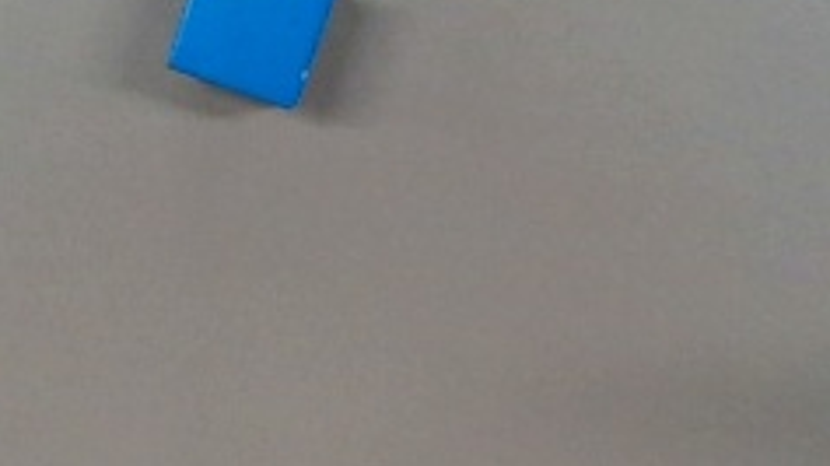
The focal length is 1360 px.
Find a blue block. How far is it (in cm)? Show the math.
Pixel: (257, 8)
Opposite edges: (187, 2), (316, 45)
Span in pixels = √((316 − 187)² + (45 − 2)²) = 136 px
Actual span ≈ 5.0 cm
Depth = focal length × actual span / span in pixels = 1360 × 5.0 / 136 = 50.0 cm
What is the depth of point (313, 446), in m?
0.58
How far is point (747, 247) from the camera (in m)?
0.56
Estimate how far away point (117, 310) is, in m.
0.57
